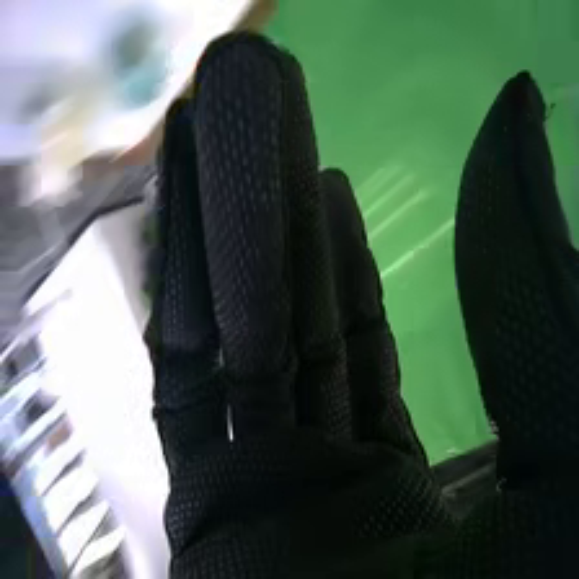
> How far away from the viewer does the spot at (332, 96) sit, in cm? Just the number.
114.3
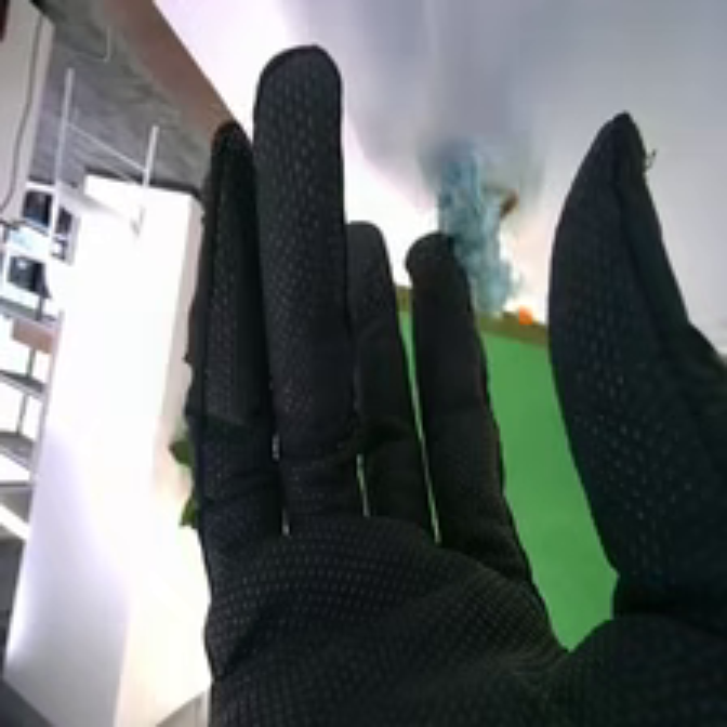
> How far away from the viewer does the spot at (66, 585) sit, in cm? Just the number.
267.6
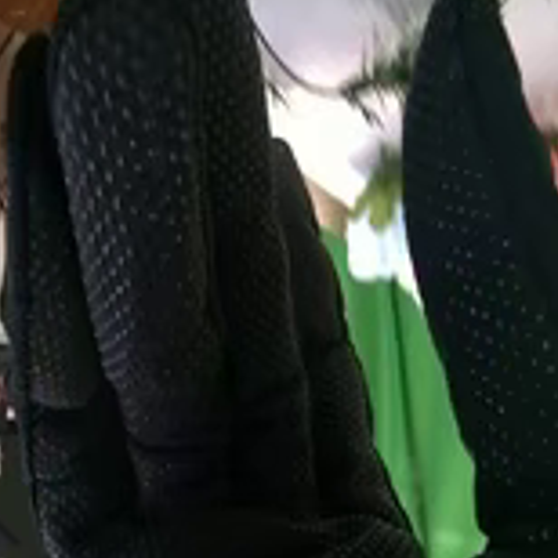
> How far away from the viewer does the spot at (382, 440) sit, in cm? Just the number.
139.2
